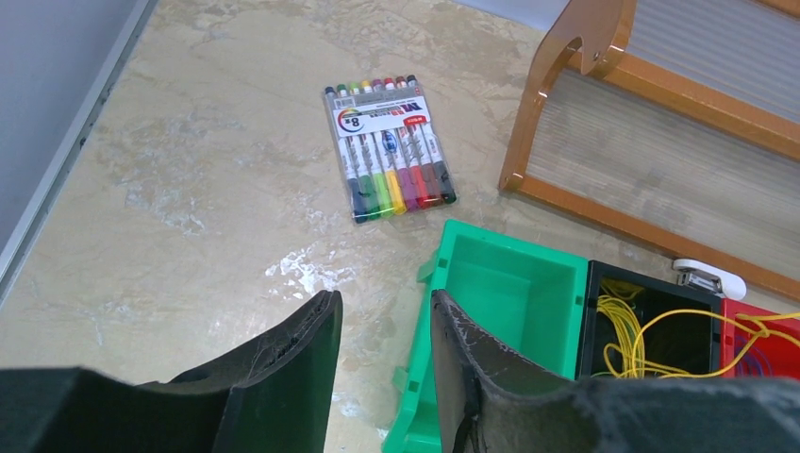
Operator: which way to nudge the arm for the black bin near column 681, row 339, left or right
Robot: right
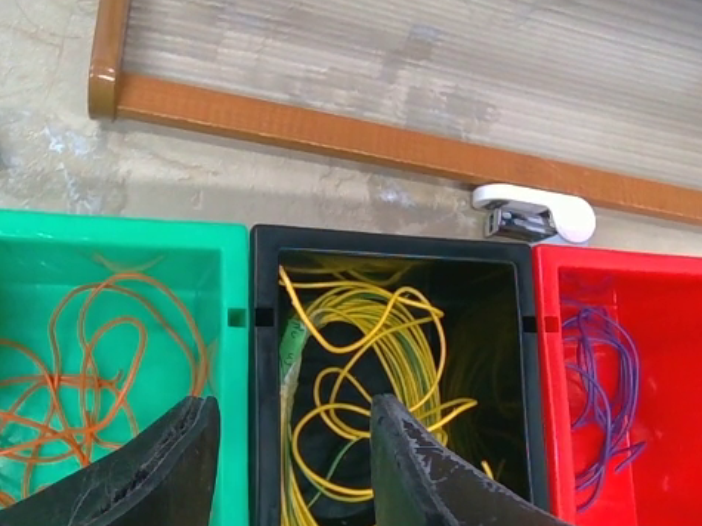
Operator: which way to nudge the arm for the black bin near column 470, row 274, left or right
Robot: right
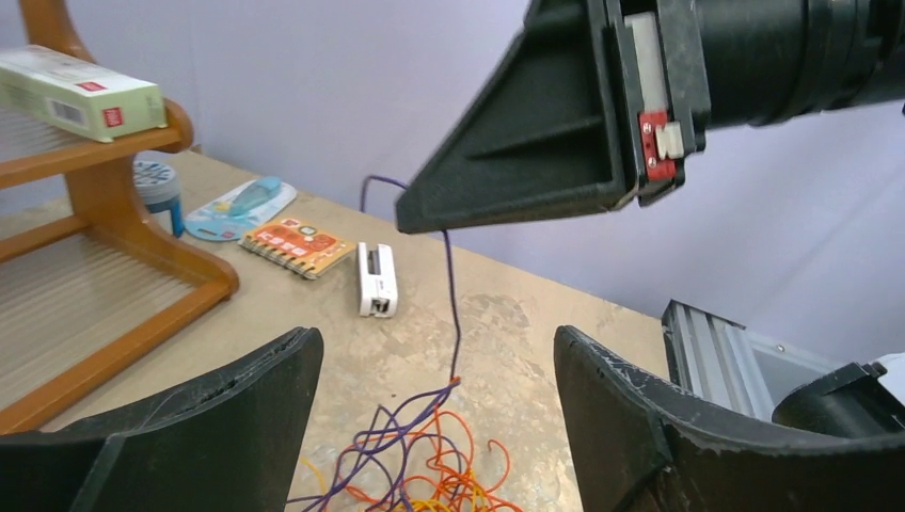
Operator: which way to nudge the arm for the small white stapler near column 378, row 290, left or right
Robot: left
